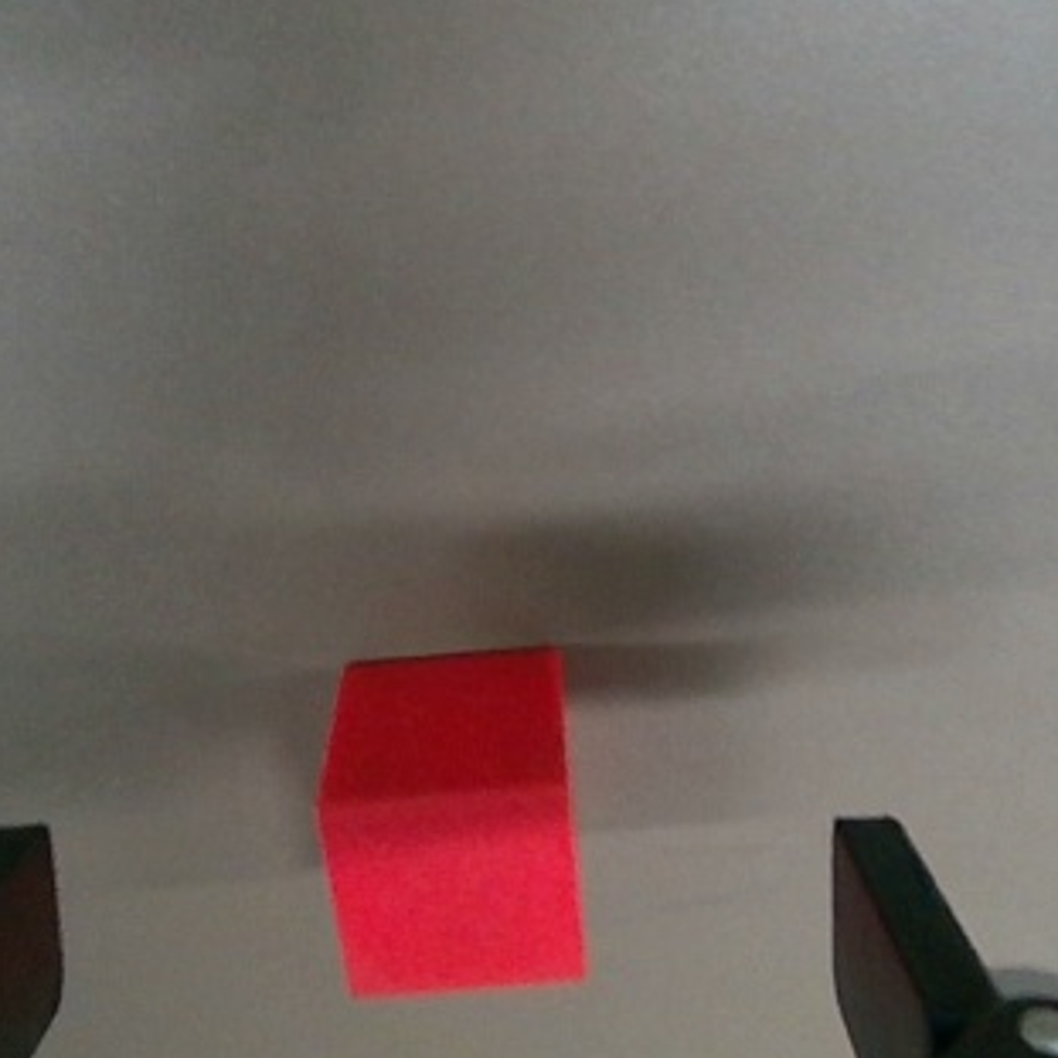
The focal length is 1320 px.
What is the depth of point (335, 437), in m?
0.196
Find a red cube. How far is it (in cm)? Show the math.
Position in the image: (447, 787)
Endpoints: (433, 656), (460, 989)
Size in the image = √((460 - 433)² + (989 - 656)²) = 334 px
Actual size ≈ 4.8 cm
Depth = focal length × actual size / size in the image = 1320 × 4.8 / 334 = 19.0 cm
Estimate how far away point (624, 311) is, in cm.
18.9
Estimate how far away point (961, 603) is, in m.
0.207
